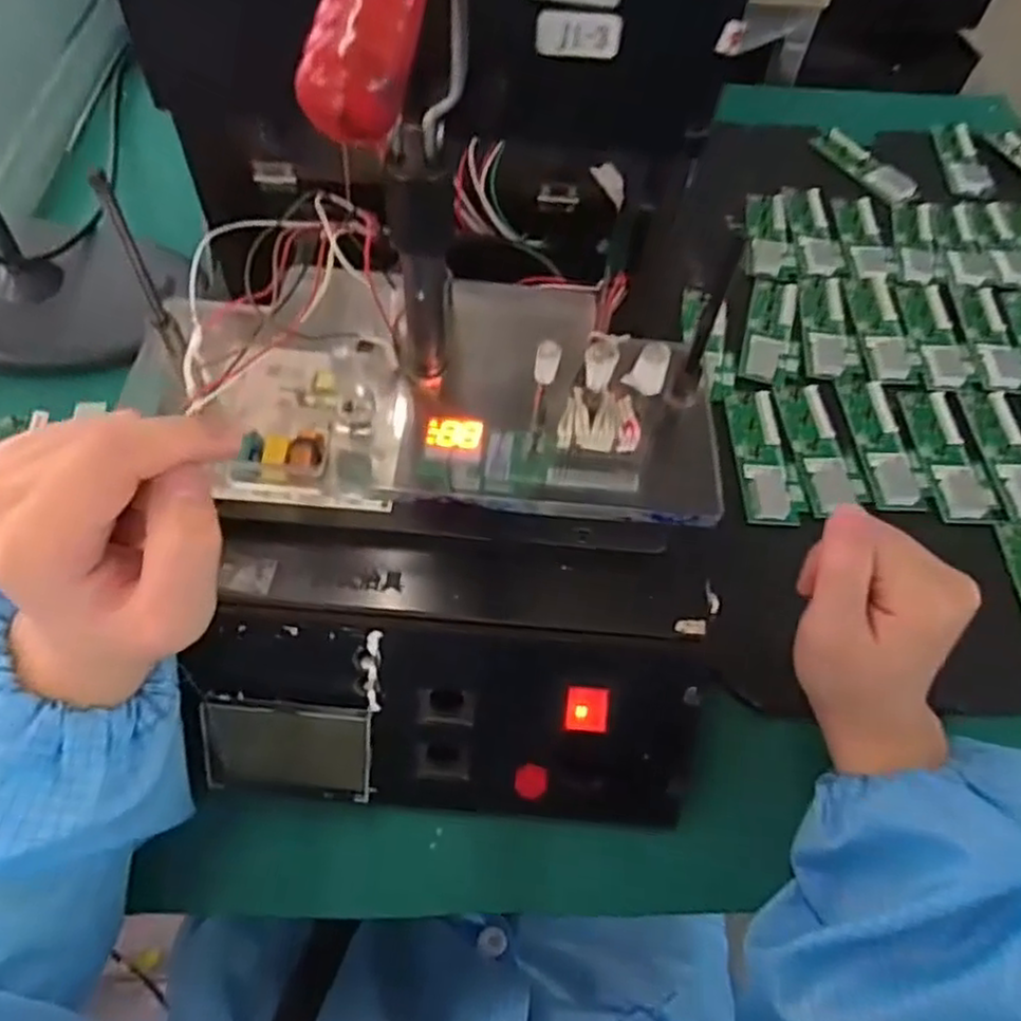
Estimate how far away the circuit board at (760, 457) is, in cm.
46.7
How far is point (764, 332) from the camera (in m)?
0.526
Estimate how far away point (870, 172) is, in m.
0.639
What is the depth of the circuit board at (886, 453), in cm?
48.1
